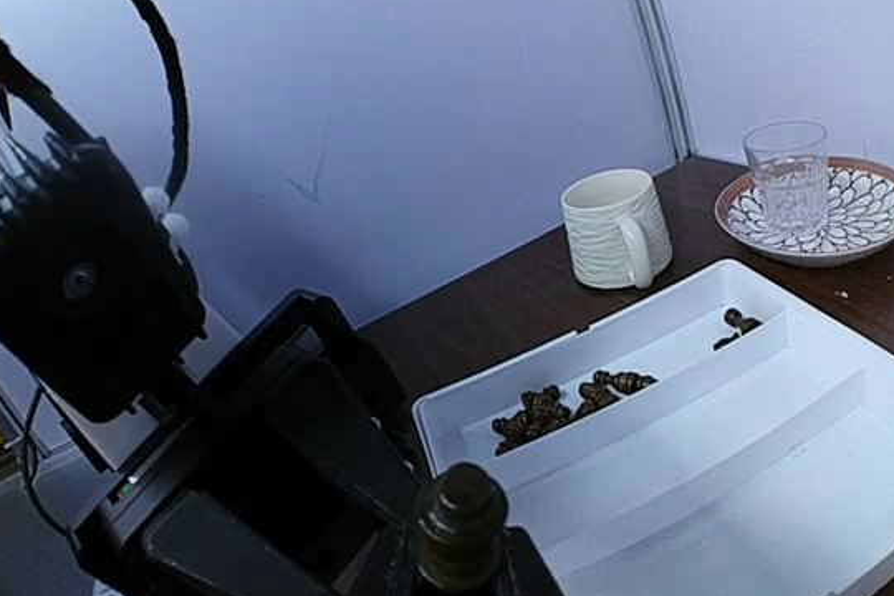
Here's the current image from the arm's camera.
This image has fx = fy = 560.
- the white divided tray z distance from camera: 10.4 inches
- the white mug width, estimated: 3.7 inches
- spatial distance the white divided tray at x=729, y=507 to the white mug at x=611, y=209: 10.9 inches
